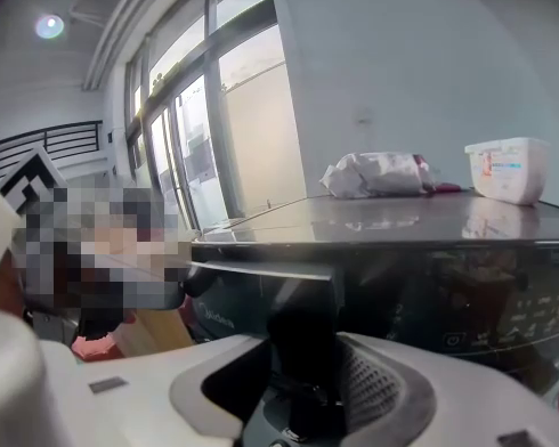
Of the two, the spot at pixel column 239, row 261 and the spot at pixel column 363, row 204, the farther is the spot at pixel column 363, row 204.
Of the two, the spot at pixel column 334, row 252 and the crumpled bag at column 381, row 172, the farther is the crumpled bag at column 381, row 172.
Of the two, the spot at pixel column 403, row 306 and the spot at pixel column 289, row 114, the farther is the spot at pixel column 289, row 114.
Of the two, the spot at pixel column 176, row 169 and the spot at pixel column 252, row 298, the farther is the spot at pixel column 176, row 169.
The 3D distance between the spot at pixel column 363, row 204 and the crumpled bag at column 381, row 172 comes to 12.8 centimeters.
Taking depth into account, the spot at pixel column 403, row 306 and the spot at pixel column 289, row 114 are 151.5 centimeters apart.
